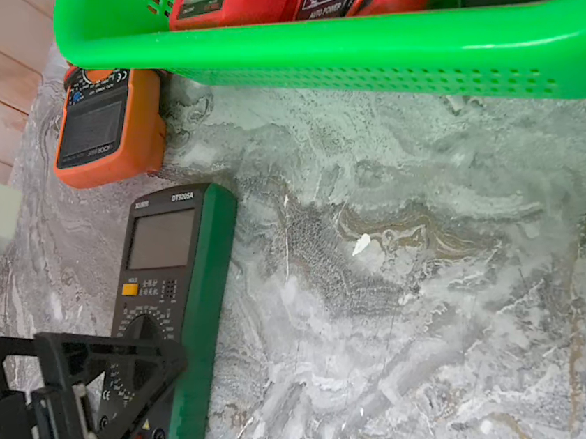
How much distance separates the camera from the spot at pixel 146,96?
37.3 centimeters

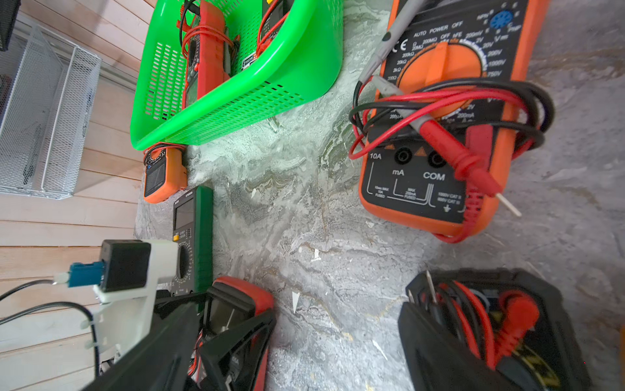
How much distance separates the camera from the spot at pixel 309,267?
21.6 centimeters

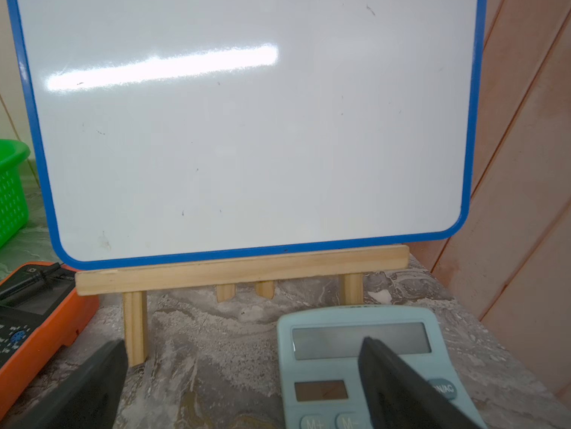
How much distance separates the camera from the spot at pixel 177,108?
16.0 centimeters

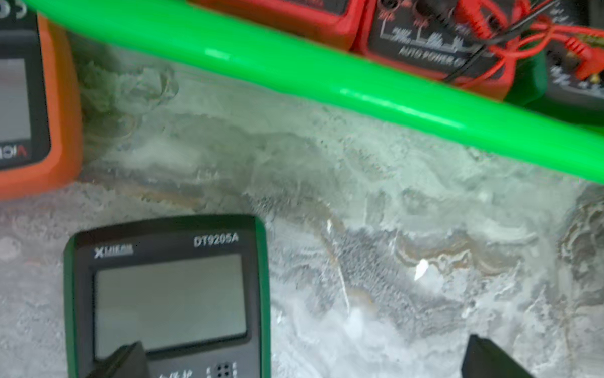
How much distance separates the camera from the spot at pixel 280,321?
18.5 centimeters

